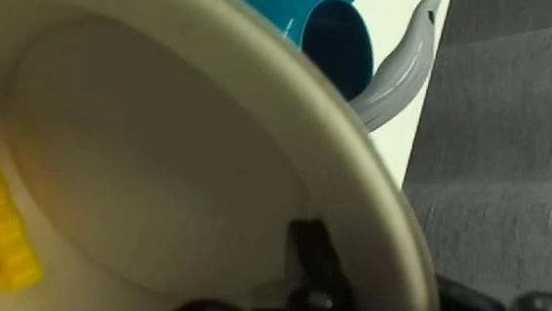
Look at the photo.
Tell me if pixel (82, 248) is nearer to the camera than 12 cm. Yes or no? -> No
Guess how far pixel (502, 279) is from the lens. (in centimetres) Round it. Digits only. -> 94
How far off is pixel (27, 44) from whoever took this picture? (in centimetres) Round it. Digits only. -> 17
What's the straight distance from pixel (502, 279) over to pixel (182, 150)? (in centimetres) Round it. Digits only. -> 83
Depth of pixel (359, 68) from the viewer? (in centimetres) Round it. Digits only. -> 48
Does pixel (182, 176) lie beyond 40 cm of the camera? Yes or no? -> No
